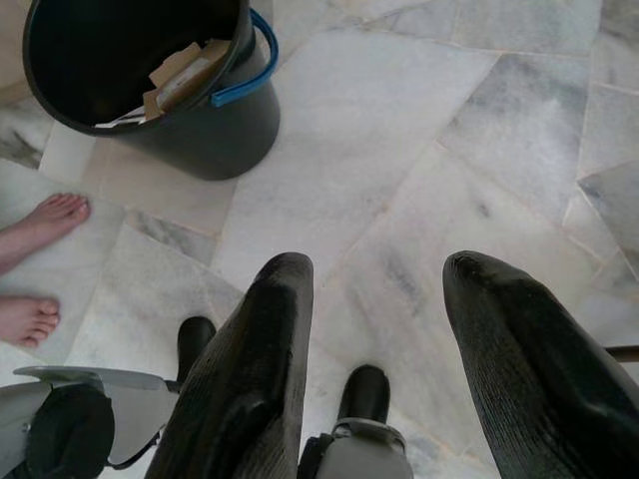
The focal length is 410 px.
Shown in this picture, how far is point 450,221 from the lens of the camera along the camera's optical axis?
656 mm

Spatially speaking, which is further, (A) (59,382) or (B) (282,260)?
(A) (59,382)

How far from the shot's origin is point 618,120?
0.65 metres

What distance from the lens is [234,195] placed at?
0.72 meters

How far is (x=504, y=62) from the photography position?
2.255ft

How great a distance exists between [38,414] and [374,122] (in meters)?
0.60

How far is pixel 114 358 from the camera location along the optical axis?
27.89 inches

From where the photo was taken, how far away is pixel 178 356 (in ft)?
2.17

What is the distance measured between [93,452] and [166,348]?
1.258ft

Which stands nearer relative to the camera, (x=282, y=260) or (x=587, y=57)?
(x=282, y=260)

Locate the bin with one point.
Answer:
[201, 140]

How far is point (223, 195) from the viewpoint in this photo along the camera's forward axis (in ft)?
2.37

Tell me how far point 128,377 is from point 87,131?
0.28 m

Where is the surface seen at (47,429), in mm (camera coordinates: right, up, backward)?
(-188, -136, -286)

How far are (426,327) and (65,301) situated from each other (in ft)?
2.11

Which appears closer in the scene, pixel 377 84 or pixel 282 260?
pixel 282 260

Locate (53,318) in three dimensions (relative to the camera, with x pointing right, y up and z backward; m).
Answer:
(-0.473, -0.150, -0.732)

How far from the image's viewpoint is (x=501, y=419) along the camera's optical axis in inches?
2.78
